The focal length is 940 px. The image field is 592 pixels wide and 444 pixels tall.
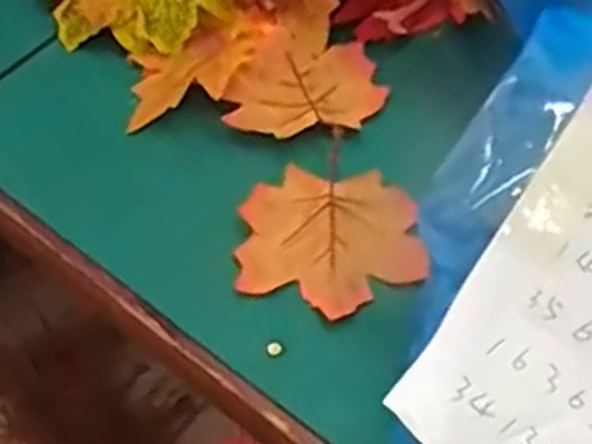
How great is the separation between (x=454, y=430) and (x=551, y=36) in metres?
0.166

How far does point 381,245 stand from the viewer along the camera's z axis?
0.457 meters

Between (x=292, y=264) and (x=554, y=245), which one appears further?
(x=292, y=264)

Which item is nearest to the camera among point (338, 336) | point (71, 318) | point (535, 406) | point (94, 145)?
point (535, 406)

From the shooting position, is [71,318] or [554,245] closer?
[554,245]

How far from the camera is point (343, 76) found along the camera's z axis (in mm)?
528

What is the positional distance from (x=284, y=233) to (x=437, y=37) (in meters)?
0.160

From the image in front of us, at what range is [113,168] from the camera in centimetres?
60.9

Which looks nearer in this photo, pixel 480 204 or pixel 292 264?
pixel 480 204

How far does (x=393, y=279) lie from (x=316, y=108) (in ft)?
0.360

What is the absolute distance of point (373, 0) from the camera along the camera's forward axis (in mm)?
531

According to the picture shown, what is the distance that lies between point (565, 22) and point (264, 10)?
0.694 ft

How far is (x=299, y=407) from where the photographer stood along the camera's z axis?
1.418ft

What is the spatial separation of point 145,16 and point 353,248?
0.642 feet

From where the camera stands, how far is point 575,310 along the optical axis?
354 millimetres

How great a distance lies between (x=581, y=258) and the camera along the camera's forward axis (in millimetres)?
354

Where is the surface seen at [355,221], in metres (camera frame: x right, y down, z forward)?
(0.030, 0.000, 0.468)

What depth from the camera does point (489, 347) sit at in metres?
0.361

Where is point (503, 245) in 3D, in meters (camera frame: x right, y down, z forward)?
(0.081, 0.009, 0.364)

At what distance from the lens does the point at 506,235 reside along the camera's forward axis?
36.4cm

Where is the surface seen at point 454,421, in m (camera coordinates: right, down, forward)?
(0.061, 0.077, 0.359)

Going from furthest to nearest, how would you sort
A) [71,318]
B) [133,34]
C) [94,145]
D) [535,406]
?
1. [71,318]
2. [94,145]
3. [133,34]
4. [535,406]
